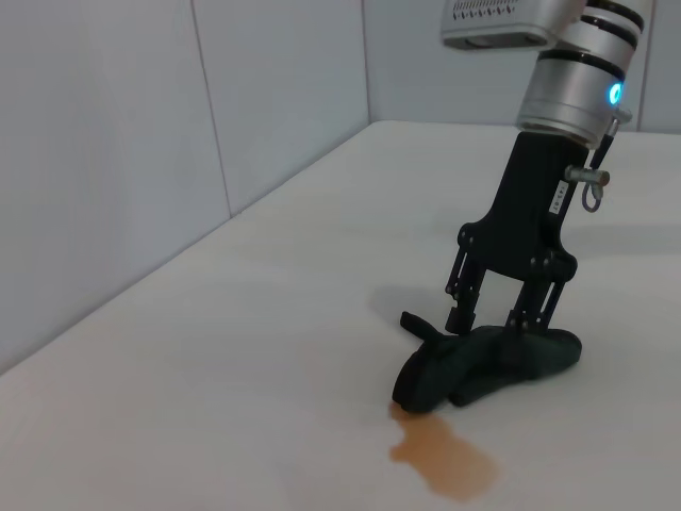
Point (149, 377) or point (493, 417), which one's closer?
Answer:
point (493, 417)
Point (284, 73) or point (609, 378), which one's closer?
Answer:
point (609, 378)
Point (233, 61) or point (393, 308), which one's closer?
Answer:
point (393, 308)
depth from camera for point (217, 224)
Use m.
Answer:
approximately 0.714 m
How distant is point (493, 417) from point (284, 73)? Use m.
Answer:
approximately 0.509 m
